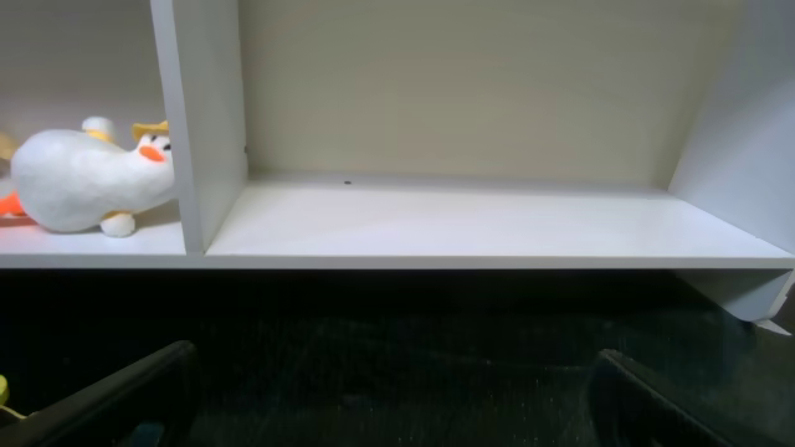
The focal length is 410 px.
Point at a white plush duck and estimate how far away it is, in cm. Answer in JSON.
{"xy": [87, 181], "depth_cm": 29.1}
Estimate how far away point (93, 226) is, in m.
0.316
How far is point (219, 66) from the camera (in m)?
0.330
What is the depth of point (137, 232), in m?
0.318
